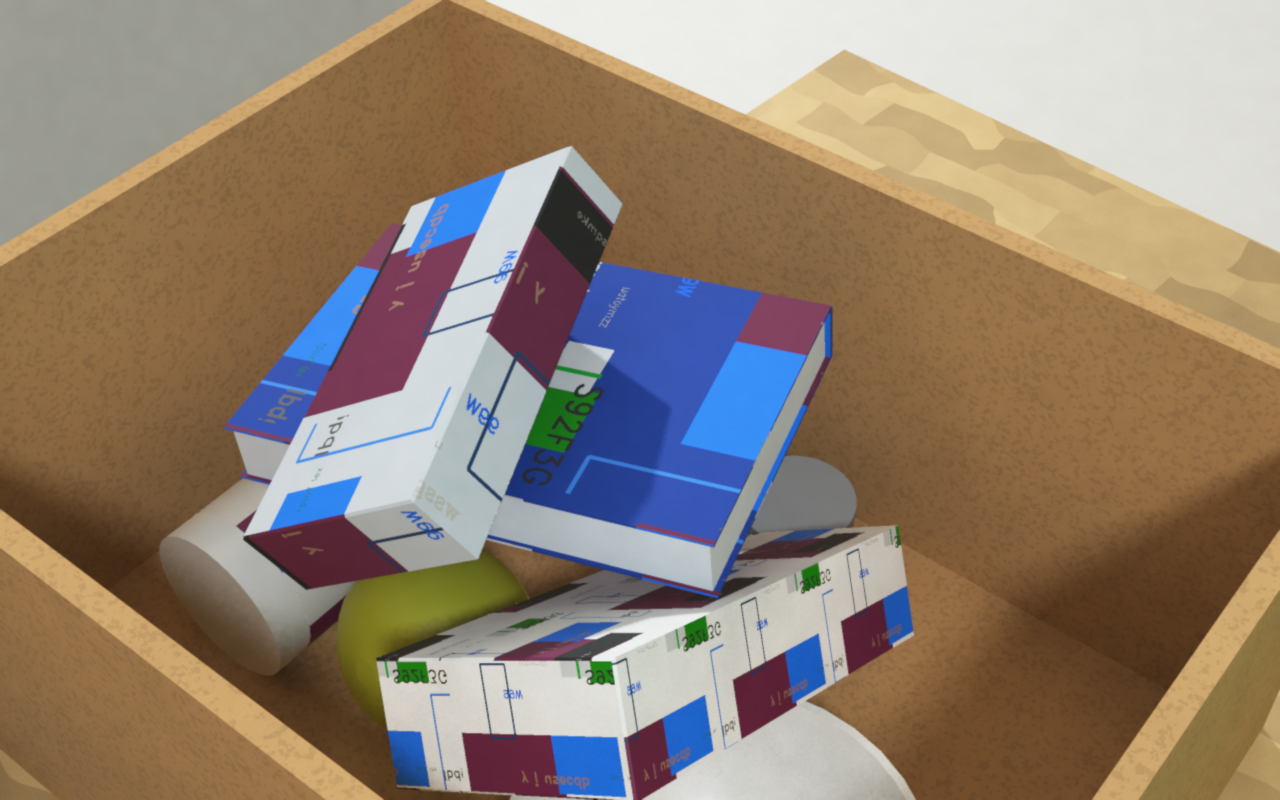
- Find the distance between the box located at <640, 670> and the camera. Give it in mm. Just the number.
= 460
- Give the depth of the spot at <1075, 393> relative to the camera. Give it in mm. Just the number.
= 579
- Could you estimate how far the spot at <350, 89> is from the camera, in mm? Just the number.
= 658
